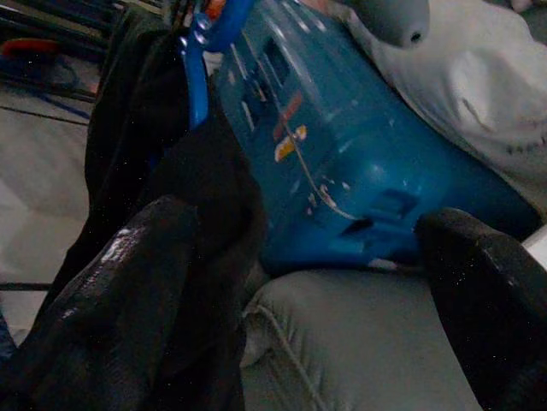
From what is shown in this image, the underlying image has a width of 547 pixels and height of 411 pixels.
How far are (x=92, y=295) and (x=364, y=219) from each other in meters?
0.43

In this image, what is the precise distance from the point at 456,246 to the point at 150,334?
0.227ft

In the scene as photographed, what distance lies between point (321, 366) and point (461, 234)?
34.8cm

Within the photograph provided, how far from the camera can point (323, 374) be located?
374 mm

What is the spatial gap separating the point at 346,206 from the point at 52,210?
0.81 m

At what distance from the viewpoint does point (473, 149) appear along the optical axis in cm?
49.7

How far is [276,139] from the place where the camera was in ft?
1.83

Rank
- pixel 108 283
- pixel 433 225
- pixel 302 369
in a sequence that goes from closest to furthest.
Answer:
1. pixel 108 283
2. pixel 433 225
3. pixel 302 369

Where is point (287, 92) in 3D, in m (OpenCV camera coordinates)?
(0.022, -0.174, 0.550)

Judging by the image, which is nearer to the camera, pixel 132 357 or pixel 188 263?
pixel 132 357

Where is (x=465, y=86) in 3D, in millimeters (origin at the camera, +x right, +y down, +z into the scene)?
(263, -157, 472)

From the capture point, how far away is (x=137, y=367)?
0.210ft

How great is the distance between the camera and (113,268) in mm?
65

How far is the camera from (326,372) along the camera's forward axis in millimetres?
375

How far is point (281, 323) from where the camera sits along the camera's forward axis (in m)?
0.42

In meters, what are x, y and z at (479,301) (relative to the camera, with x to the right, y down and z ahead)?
(0.043, 0.021, 0.072)

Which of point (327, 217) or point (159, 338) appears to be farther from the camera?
point (327, 217)

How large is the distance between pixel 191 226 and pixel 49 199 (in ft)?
3.30

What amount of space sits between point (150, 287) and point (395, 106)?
1.732 feet

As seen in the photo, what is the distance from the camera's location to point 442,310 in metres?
0.09

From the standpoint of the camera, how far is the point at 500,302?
66 mm

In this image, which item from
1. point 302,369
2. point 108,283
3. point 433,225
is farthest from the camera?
point 302,369

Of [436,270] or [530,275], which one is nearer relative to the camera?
[530,275]
